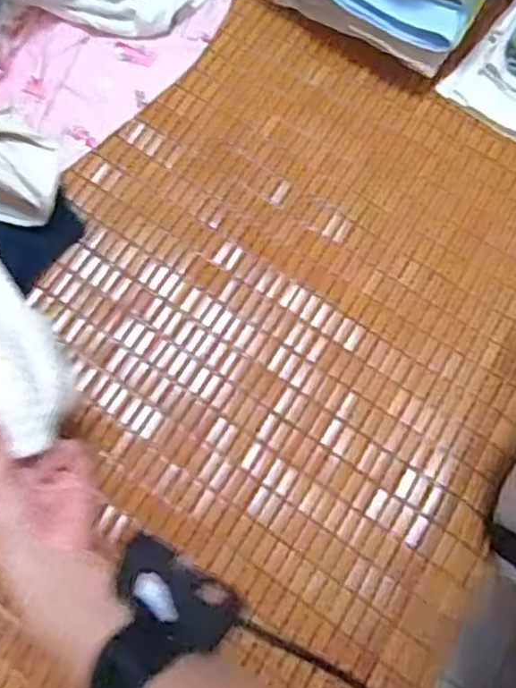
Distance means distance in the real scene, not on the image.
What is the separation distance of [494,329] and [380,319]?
123 mm

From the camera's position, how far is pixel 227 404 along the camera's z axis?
770 millimetres

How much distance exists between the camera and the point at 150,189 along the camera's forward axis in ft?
2.584

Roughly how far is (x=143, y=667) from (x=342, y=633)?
33.4 centimetres

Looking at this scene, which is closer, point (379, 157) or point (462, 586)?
point (462, 586)

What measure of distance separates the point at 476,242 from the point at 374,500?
302mm

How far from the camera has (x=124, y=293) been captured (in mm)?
777

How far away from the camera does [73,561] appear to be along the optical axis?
47.0 centimetres

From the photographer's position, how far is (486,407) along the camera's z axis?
0.785m

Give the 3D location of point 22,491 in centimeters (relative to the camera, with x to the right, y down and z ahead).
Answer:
(-15.9, 9.5, 49.5)

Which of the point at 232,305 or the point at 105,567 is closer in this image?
the point at 105,567

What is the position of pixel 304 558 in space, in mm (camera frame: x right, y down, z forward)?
(40, 196, 744)

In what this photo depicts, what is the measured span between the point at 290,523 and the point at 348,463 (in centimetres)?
8.3

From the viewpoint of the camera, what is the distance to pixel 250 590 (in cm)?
73.3

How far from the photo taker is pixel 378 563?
748 millimetres

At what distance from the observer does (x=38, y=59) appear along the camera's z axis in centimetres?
78.4

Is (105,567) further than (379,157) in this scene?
No

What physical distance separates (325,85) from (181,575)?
61.6cm

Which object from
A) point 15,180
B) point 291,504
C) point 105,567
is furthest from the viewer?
point 291,504

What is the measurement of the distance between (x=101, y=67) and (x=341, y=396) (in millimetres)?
468

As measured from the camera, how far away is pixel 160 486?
2.454 ft

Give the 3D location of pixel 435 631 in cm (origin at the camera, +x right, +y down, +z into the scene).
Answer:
(15.6, 25.0, 73.4)

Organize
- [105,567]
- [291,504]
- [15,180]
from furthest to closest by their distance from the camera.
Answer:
1. [291,504]
2. [15,180]
3. [105,567]
